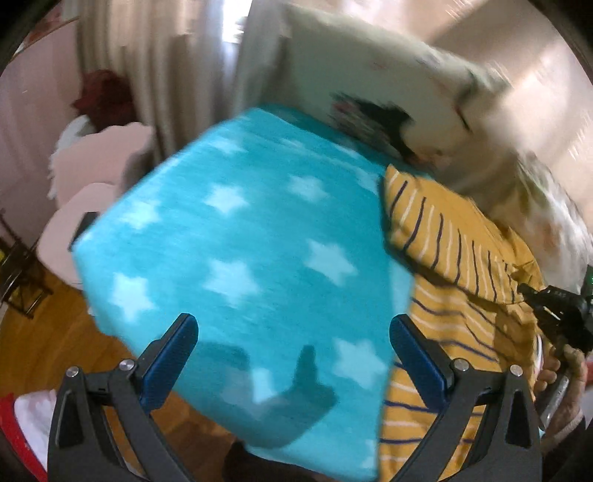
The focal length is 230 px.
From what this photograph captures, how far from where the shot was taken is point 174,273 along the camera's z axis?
220mm

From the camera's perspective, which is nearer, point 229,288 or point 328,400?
point 328,400

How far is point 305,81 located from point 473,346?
512 mm

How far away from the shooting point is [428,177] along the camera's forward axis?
405 mm

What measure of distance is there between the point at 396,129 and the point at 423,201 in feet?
0.44

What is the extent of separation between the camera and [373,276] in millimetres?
259

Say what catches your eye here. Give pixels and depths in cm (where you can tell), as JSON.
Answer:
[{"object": "turquoise star blanket", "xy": [252, 241], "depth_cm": 25.7}, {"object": "curtains", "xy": [155, 62]}, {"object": "sleeve", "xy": [437, 230], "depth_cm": 28.9}, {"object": "pink chair", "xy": [92, 178]}]

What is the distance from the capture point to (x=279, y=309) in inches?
8.71

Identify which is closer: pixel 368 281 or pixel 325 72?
pixel 368 281

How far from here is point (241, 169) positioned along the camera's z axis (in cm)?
31.6

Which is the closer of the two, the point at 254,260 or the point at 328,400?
the point at 328,400

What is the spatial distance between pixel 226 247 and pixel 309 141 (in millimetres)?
259

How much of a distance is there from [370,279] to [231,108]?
0.45 m

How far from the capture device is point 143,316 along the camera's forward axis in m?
0.19

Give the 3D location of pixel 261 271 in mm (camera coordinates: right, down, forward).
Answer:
(-34, 24, 240)

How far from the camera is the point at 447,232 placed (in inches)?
11.61

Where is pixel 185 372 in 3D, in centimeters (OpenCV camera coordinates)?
(-10.0, 11.5, 17.1)

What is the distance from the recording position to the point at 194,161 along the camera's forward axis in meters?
0.31
